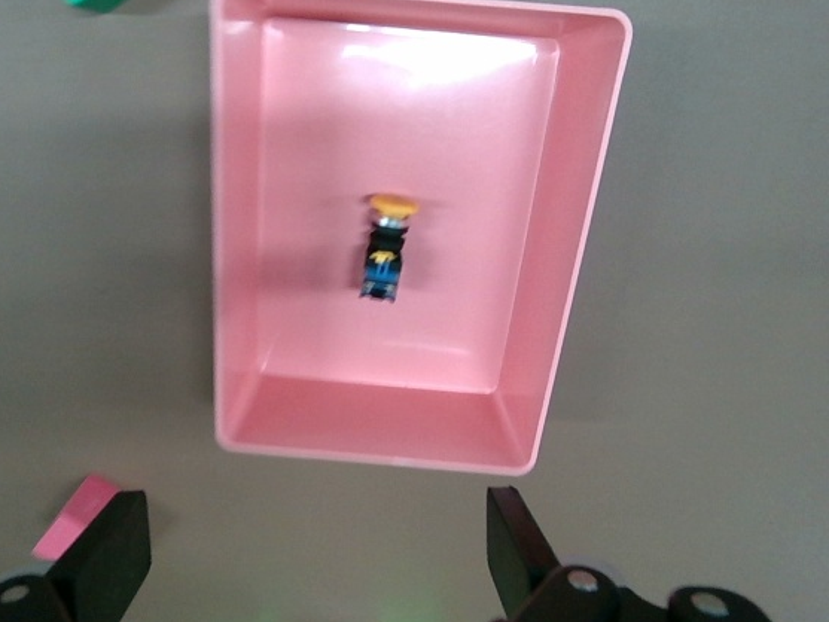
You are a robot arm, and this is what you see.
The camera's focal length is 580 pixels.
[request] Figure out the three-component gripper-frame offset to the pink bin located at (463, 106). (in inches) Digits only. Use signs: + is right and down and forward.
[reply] [3.7, -6.5, 11.4]
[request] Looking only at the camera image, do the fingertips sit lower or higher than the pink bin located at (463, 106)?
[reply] lower
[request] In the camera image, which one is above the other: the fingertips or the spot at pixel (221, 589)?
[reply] the fingertips
